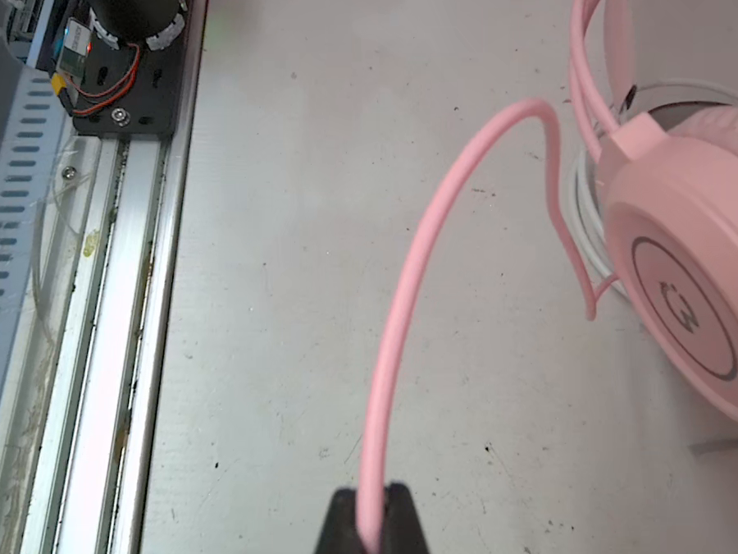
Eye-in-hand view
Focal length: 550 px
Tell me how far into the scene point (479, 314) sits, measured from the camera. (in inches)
about 14.9in
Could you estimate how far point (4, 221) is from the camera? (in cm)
about 37.3cm
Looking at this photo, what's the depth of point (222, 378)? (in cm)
about 35.8cm
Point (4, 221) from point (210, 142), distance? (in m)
about 0.143m
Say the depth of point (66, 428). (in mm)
about 347mm
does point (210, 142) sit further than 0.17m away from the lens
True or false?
true
